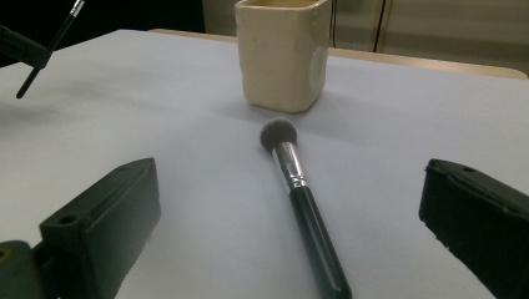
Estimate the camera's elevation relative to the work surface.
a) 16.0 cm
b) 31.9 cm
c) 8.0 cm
a

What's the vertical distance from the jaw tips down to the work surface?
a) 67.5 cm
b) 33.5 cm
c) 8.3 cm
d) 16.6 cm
c

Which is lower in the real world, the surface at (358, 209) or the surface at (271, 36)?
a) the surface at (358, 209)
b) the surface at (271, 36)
a

